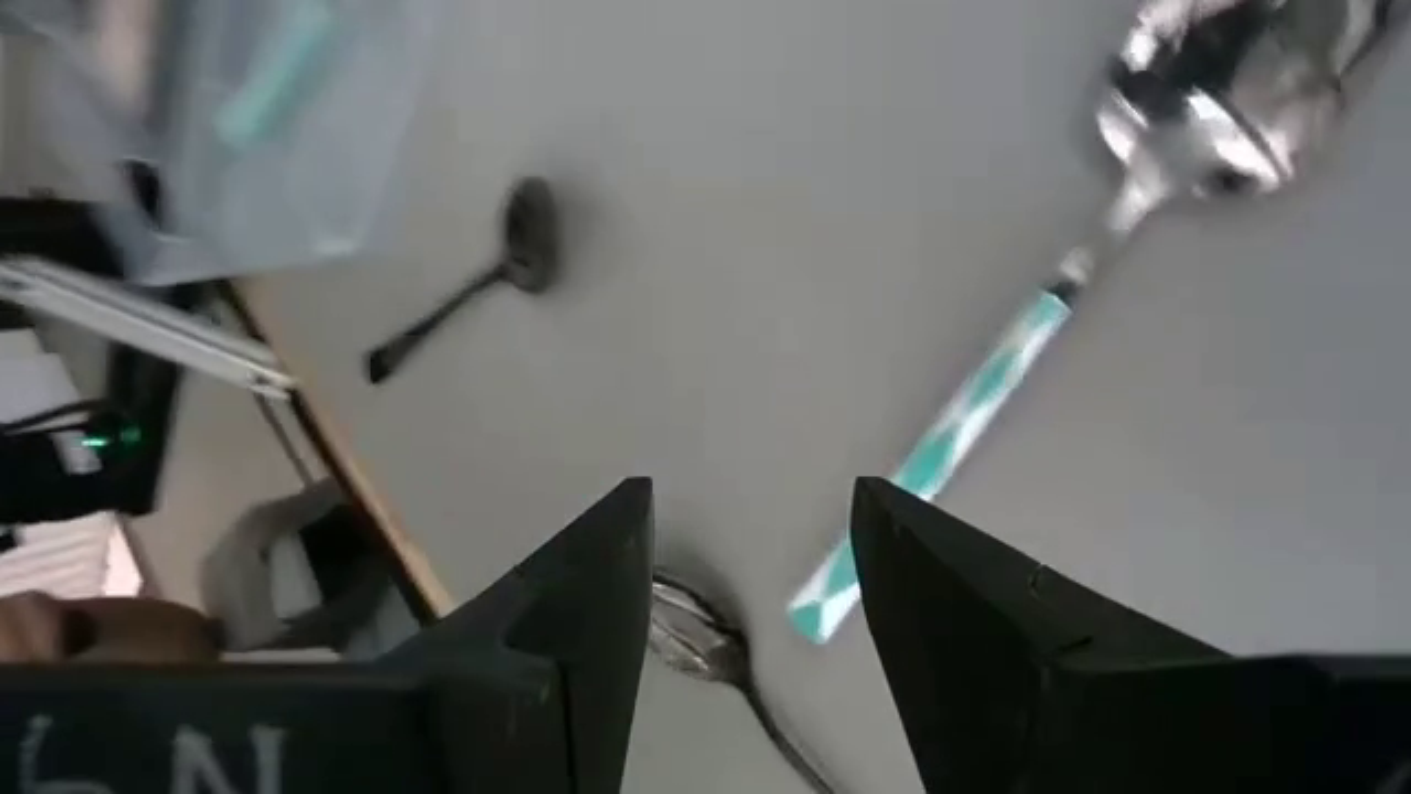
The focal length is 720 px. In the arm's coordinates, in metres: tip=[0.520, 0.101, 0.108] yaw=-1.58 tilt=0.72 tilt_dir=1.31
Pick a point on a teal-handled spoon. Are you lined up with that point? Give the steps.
Teal-handled spoon: pixel (997, 395)
Going straight down, the gripper lands at: (981, 414)
Gap right in the picture ≈ 0.004 m
Gap up in the picture ≈ 0.005 m
Picture right, in the arm's axes = (cos(yaw), sin(yaw)) = (cos(-1.58), sin(-1.58)) = (-0.009, -1.000)
Picture up, in the arm's axes = (-sin(yaw), cos(yaw)) = (1.000, -0.009)
Move = gap right · picture right + gap up · picture up = 0.004 · (-0.009, -1.000) + 0.005 · (1.000, -0.009) = (0.005, -0.004) m
Target = tip + move = (0.520, 0.101) + (0.005, -0.004) = (0.525, 0.097) m
Length of the move = √(0.005² + (-0.004)²) = 0.006 m
Lined up (within 0.02 m)? 0.006 < 0.02, so yes
